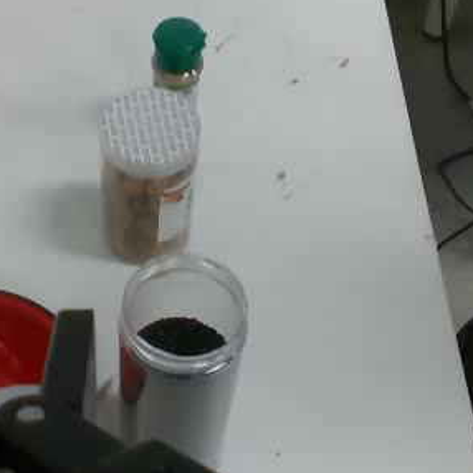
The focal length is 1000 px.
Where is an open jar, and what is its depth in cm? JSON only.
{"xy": [181, 366], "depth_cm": 47.1}
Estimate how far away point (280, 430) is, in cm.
64.1
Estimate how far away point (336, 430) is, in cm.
64.2
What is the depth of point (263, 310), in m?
0.692
